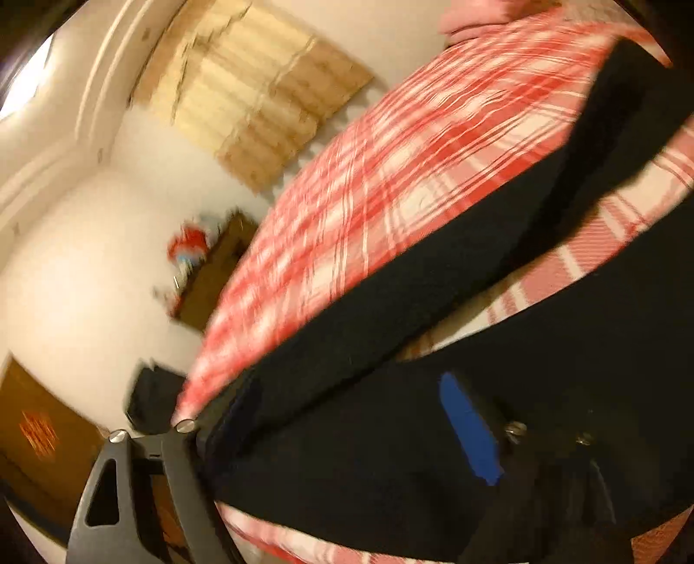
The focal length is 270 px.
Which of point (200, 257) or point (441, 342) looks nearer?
point (441, 342)

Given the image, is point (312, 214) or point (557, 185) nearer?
point (557, 185)

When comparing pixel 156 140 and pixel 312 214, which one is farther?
pixel 156 140

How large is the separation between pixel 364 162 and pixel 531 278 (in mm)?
488

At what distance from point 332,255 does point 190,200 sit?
2.828 metres

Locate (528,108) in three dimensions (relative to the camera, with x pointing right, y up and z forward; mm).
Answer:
(204, 217, 191)

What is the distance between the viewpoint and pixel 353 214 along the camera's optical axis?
39.9cm

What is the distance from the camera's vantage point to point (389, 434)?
5.83 inches

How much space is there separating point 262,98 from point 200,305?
5.693 ft

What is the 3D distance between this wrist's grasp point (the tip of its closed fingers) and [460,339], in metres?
0.070

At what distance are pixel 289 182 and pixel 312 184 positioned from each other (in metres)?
1.630

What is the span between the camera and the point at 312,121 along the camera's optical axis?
172.1cm

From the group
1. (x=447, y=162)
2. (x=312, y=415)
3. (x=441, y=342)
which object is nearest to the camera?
(x=441, y=342)

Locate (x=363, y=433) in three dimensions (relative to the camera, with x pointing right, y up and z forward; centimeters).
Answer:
(1.0, -9.0, 16.3)

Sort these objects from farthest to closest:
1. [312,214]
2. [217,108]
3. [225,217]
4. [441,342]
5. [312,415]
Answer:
[225,217]
[217,108]
[312,214]
[312,415]
[441,342]

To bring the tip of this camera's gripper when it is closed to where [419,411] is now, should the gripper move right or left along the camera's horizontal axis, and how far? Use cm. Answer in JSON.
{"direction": "right", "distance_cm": 4.0}

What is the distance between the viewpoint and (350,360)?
20.9 cm

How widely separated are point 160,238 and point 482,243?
117.18 inches

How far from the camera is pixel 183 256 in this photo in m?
2.159

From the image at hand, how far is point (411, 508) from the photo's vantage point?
10.5cm

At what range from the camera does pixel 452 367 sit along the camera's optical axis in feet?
0.471

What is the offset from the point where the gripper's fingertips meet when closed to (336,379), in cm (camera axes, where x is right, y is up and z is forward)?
(-1.1, -2.7, 7.8)

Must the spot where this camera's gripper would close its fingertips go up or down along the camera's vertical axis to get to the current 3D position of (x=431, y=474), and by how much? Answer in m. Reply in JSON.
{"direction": "down", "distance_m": 0.054}

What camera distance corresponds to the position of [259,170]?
211.9 cm

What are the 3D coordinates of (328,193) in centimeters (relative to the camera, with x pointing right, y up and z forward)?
(-4.6, 24.9, 59.5)

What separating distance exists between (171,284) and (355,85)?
93.01 inches

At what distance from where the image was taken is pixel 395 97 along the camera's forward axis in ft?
2.567
